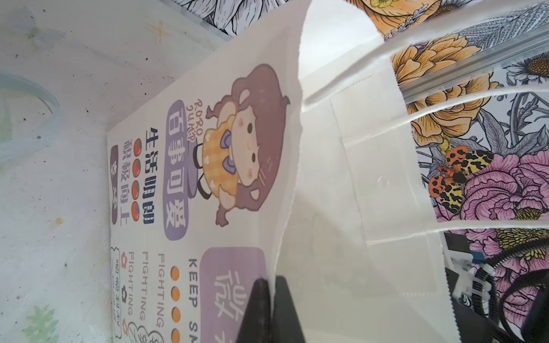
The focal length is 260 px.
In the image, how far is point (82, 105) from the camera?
0.275 meters

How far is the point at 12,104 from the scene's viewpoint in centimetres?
23.4

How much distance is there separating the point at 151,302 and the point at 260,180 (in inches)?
5.54

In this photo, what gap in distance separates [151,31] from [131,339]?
348mm

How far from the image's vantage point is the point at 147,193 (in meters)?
0.196

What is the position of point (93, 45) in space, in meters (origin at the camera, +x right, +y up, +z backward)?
(-0.217, 0.141, -0.294)

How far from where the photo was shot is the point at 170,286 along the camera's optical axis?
16.6 cm

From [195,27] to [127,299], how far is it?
0.378 meters

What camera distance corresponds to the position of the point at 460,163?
2.104ft

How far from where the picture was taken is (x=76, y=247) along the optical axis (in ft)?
0.831

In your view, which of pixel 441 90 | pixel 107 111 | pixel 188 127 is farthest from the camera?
pixel 441 90

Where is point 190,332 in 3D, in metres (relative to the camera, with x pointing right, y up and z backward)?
(-0.046, -0.081, -0.147)

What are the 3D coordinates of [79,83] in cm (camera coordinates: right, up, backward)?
(-21.8, 9.3, -27.7)

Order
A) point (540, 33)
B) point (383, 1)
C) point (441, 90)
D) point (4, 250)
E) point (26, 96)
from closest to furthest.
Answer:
point (4, 250) → point (26, 96) → point (383, 1) → point (540, 33) → point (441, 90)

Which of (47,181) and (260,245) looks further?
(47,181)

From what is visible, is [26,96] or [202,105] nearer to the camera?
[202,105]

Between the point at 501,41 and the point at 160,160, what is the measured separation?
76.3 cm

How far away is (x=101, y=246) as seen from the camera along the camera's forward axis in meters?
0.267

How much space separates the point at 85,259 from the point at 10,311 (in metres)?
0.057

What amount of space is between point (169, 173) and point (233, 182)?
0.236 feet

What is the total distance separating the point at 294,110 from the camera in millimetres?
97

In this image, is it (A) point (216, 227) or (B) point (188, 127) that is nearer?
(A) point (216, 227)

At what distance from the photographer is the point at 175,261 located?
6.39 inches
